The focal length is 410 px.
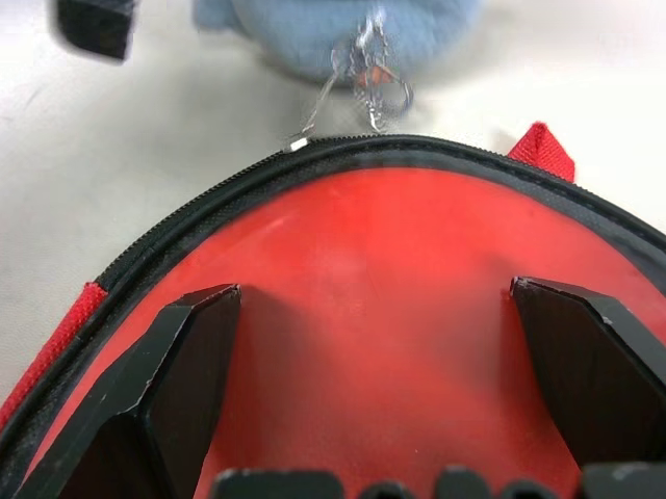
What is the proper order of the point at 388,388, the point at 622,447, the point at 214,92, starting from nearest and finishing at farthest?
1. the point at 622,447
2. the point at 388,388
3. the point at 214,92

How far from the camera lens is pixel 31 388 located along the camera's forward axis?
8.6cm

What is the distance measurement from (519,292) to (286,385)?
6.0 centimetres

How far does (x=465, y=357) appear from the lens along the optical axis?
0.096 m

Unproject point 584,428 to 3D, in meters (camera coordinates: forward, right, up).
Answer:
(0.075, 0.048, -0.033)

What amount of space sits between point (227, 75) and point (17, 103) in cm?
8.3

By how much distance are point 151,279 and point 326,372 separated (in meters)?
0.050

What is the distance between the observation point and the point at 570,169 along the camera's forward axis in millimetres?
141

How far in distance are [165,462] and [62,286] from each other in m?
0.081

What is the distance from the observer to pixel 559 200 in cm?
11.5

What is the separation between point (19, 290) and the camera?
4.68 inches

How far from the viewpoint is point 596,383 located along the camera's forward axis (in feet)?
0.233

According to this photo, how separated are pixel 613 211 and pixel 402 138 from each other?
62mm

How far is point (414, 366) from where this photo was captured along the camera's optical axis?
9.5cm

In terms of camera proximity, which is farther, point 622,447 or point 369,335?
point 369,335

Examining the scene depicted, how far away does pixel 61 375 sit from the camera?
3.50 inches

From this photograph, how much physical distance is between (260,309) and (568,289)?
0.068 meters

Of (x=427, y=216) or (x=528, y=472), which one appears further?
(x=427, y=216)

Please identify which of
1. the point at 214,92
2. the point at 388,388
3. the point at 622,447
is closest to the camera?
the point at 622,447

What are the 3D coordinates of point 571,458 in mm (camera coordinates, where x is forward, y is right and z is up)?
(83, 50, -43)

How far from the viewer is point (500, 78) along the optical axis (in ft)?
0.527

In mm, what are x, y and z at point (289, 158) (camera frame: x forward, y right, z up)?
(121, -11, 27)

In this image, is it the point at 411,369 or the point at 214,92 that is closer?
the point at 411,369
